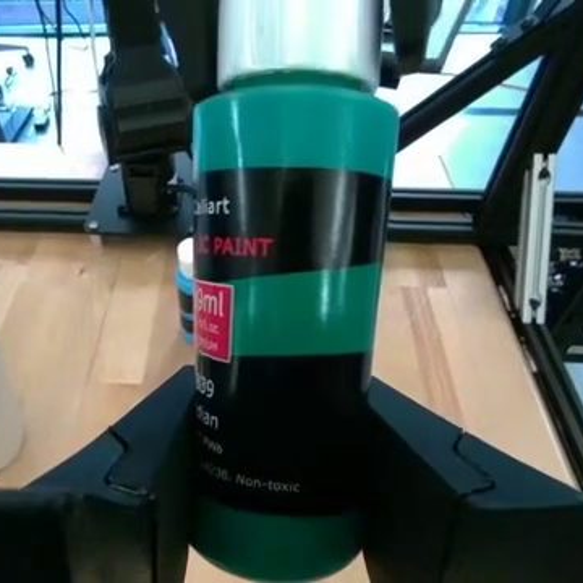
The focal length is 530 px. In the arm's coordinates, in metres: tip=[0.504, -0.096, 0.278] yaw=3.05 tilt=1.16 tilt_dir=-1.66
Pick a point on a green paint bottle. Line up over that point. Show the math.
Green paint bottle: at (297, 130)
Where the gripper would land: (265, 388)
Error right in the picture ≈ 0.001 m
Error up in the picture ≈ 0.002 m
Picture right, in the arm's axes = (cos(yaw), sin(yaw)) = (cos(3.05), sin(3.05)) = (-0.996, 0.091)
Picture up, in the arm's axes = (-sin(yaw), cos(yaw)) = (-0.091, -0.996)
Move = error right · picture right + error up · picture up = 0.001 · (-0.996, 0.091) + 0.002 · (-0.091, -0.996) = (-0.001, -0.002) m
Target = tip + move = (0.504, -0.096) + (-0.001, -0.002) = (0.503, -0.098) m
Length of the move = √((-0.001)² + (-0.002)²) = 0.002 m
Already lined up (within 0.02 m)? 0.002 < 0.02, so yes
